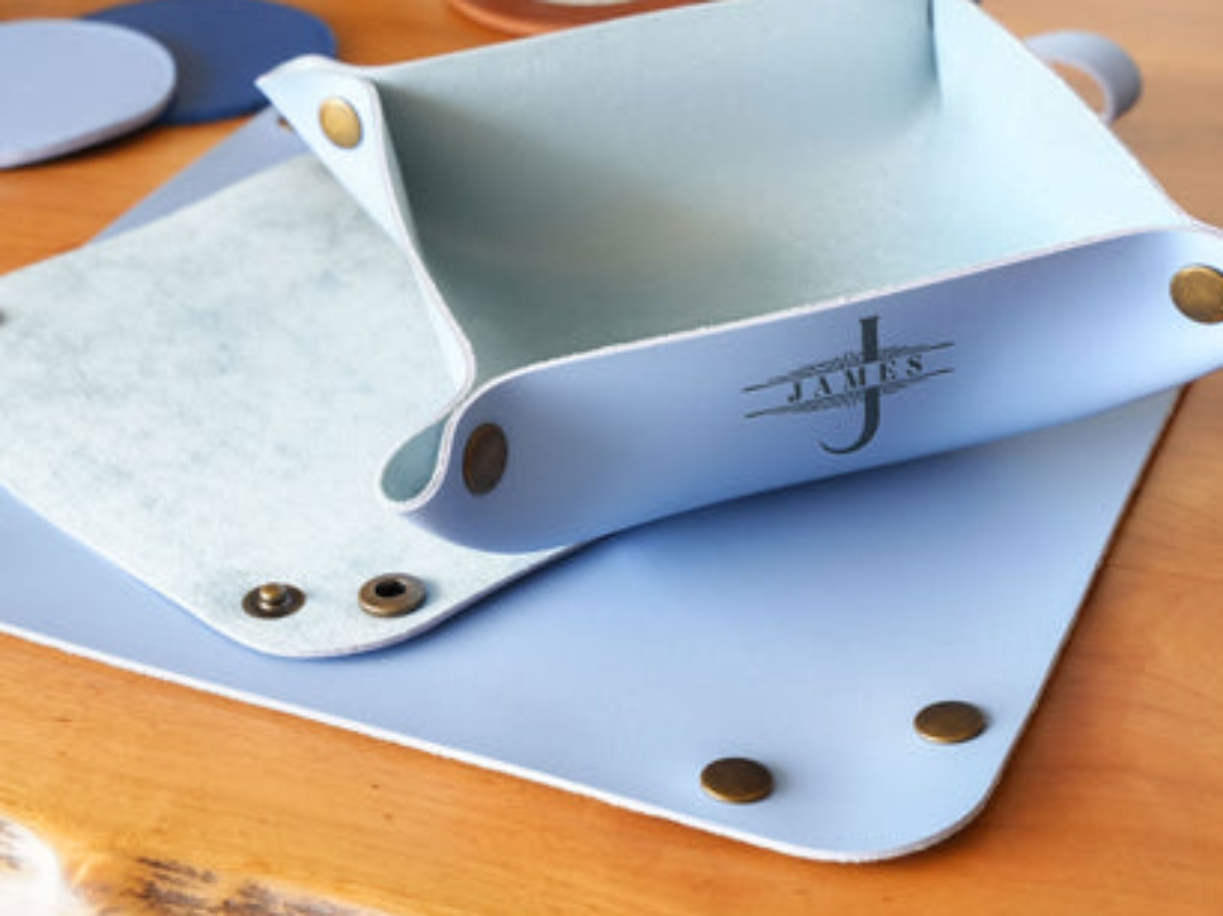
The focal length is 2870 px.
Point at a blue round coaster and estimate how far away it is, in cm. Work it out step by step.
Location: (222, 46)
Endpoints: (90, 16), (335, 52)
Apparent size = sqrt((335 - 90)^2 + (52 - 16)^2) = 248 px
Physical size: about 8.7 cm
Depth = focal length * physical size / apparent size = 2870 * 8.7 / 248 = 100.7 cm
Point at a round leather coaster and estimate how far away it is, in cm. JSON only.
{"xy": [553, 13], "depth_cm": 103.4}
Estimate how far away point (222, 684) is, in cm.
73.7
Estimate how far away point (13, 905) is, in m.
0.721
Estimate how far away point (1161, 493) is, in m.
0.804
